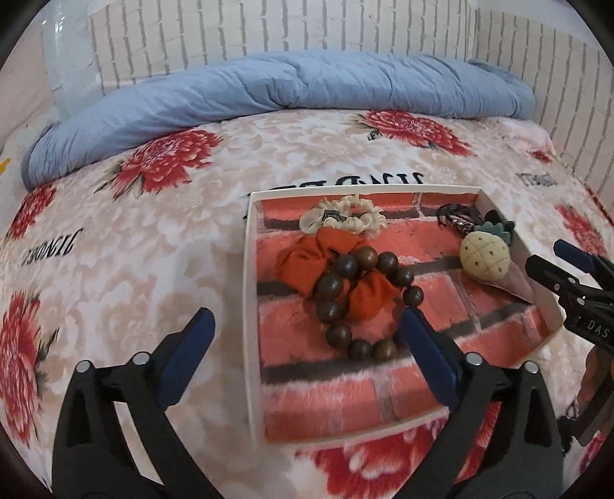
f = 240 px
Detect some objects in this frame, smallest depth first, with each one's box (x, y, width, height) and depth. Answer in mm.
- shallow brick-patterned box: [243, 185, 320, 264], 149 mm
- brown wooden bead bracelet: [315, 246, 109, 115], 160 mm
- orange fabric scrunchie: [275, 227, 123, 93], 180 mm
- pineapple hair tie: [437, 204, 89, 92], 189 mm
- cream fabric scrunchie: [299, 194, 88, 42], 237 mm
- rolled blue blanket: [22, 50, 513, 139], 412 mm

